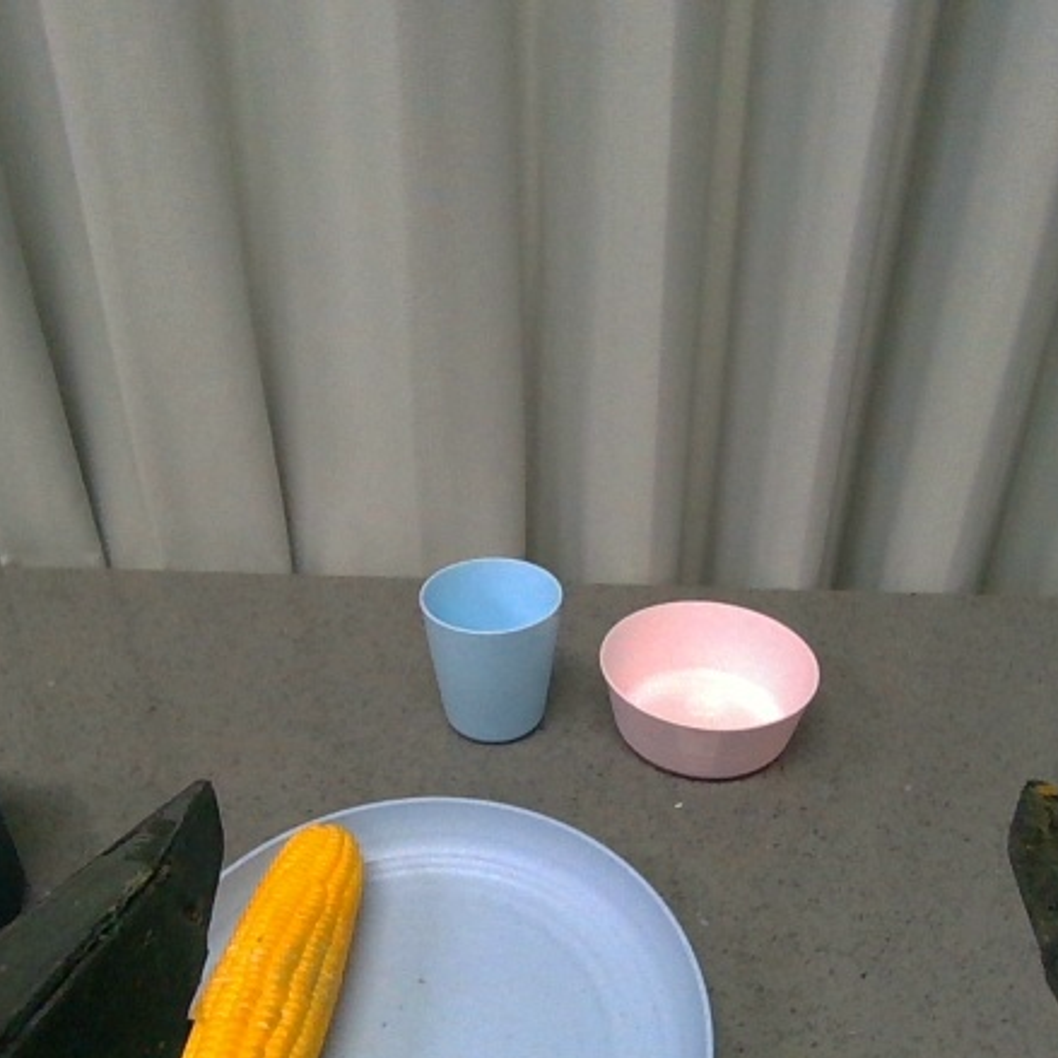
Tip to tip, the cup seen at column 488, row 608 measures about 4 inches.
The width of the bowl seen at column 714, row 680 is 4 inches.
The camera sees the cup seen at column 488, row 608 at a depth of 22 inches.
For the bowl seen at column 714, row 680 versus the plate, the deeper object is the bowl.
